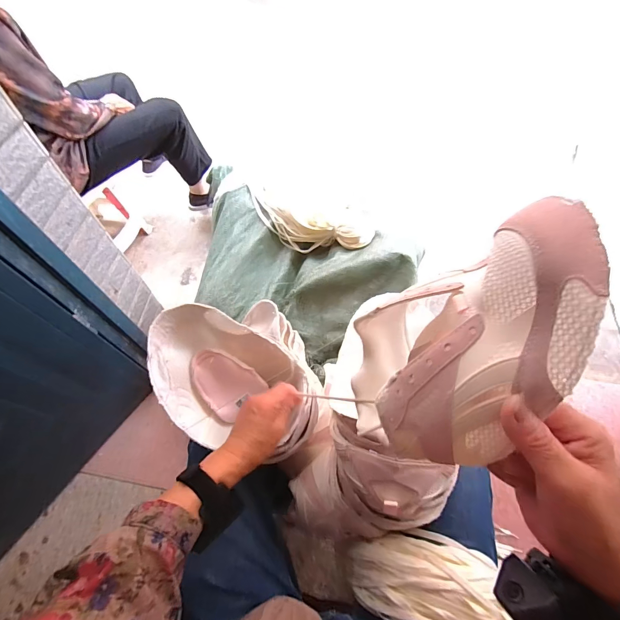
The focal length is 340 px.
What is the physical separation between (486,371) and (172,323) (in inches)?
14.43

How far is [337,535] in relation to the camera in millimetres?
485

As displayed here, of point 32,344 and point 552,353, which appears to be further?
point 32,344

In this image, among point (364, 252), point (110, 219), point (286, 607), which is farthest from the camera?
point (110, 219)

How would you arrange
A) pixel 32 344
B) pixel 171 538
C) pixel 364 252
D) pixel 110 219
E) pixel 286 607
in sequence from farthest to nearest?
pixel 110 219 → pixel 364 252 → pixel 32 344 → pixel 286 607 → pixel 171 538

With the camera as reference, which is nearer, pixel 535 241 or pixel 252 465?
pixel 535 241

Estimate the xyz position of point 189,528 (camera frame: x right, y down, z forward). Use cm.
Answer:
(-11.7, 21.1, 32.5)

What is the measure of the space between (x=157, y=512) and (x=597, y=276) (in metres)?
0.390

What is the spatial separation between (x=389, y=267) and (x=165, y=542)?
65.4cm

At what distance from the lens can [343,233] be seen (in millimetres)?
826

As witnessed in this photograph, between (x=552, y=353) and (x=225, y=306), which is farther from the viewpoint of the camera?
(x=225, y=306)

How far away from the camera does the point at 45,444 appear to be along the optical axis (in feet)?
2.417

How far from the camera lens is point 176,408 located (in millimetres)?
440

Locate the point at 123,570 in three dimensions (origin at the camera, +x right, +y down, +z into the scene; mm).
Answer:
(-149, 207, 268)

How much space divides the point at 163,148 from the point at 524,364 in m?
1.217

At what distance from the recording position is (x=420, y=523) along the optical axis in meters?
0.449

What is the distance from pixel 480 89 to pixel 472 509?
86.79 inches

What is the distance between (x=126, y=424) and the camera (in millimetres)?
937

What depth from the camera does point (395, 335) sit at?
357 mm

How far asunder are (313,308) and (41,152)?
0.601 meters

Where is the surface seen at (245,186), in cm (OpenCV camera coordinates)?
(-17.5, -33.5, 91.2)

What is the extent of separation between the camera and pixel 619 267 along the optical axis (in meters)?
1.551

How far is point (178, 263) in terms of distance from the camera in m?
1.292
